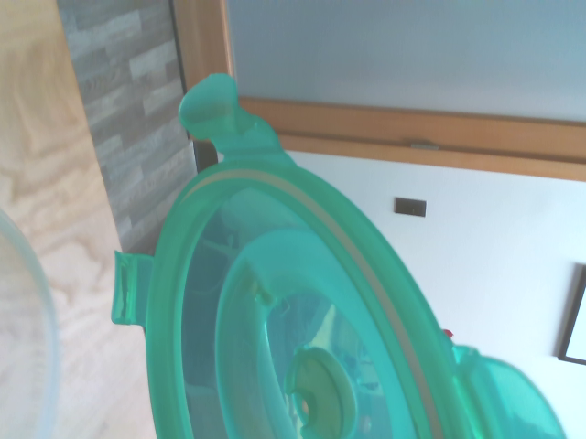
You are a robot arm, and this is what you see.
Can you estimate how far the spot at 131,175 is from the spot at 291,57 (metres)?
0.66 metres
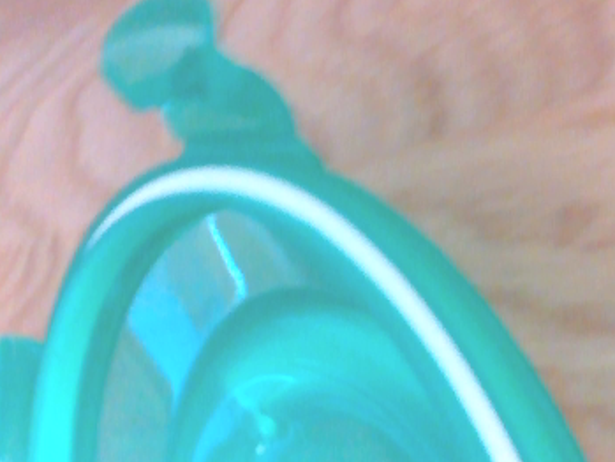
Can you estimate how far the spot at 591,6 is from the spot at 386,111 (metres)?
0.04 metres
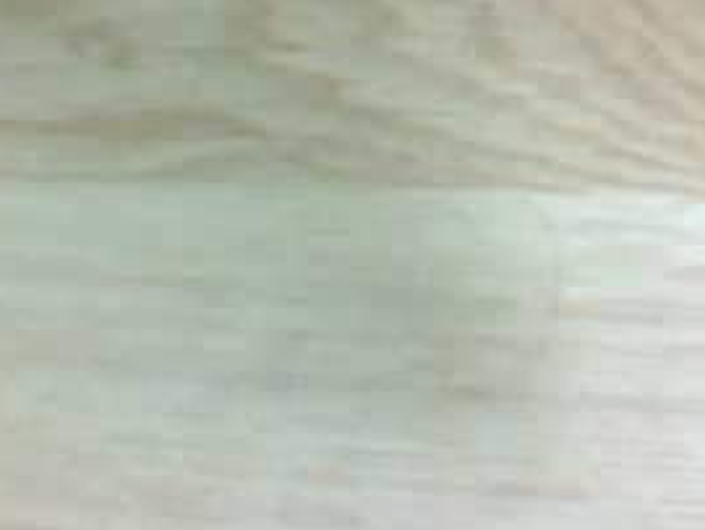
Can you estimate how far the spot at 424,144 is from the spot at 82,335 (metres)?
0.05 metres
